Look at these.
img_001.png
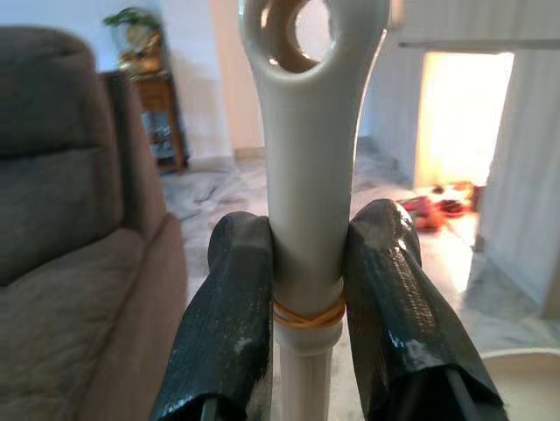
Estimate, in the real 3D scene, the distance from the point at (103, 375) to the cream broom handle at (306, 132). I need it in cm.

Approximately 55.9 centimeters.

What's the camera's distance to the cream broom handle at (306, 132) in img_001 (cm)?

Approximately 7.3 centimeters.

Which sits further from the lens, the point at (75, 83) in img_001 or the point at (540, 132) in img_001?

The point at (540, 132) in img_001.

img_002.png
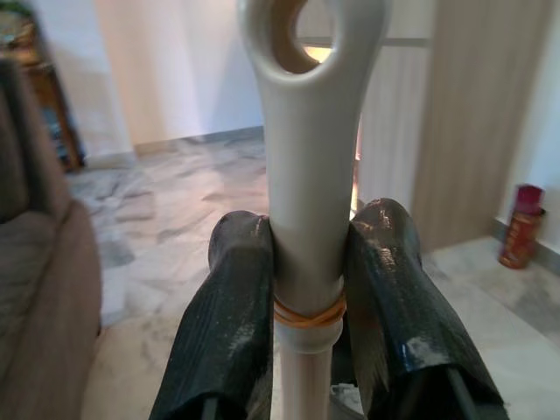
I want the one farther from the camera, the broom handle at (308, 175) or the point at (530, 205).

The point at (530, 205).

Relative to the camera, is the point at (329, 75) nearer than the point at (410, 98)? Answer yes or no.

Yes.

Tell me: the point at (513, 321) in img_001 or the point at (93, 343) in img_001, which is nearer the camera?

The point at (93, 343) in img_001.

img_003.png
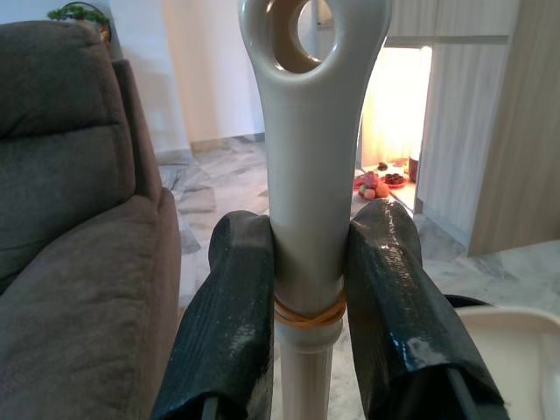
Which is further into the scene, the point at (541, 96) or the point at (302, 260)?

The point at (541, 96).

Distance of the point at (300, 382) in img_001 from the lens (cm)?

Approximately 11.5 centimeters.

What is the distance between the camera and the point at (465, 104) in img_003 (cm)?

Approximately 128.2 centimeters.

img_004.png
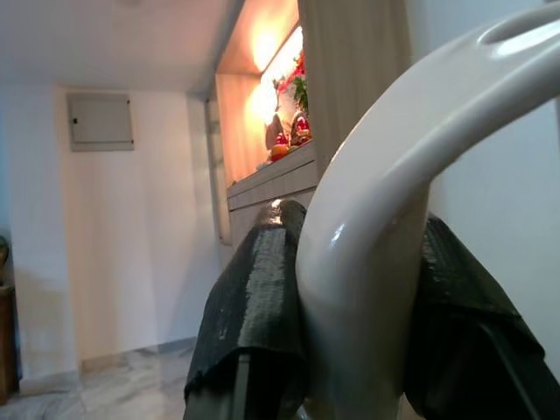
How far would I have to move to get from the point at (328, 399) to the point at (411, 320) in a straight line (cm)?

Approximately 2.1 centimeters.

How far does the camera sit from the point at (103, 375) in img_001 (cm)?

Approximately 50.2 centimeters.

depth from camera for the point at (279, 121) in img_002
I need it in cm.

Approximately 7.2 centimeters.

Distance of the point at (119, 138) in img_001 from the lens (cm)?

Approximately 80.4 centimeters.

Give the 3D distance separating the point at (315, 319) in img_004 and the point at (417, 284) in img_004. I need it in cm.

Approximately 1.8 centimeters.

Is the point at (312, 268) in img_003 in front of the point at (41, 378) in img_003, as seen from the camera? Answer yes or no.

Yes.

